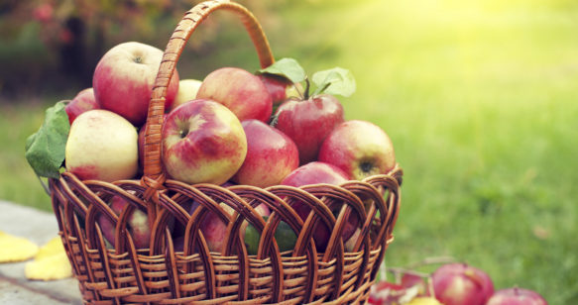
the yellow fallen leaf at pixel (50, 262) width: 5 centimeters
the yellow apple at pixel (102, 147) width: 7 centimeters
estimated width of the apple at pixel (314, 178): 8 centimeters
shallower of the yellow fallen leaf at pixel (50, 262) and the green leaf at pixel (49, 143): the green leaf
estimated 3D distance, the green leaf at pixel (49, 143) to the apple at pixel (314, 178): 25 centimeters
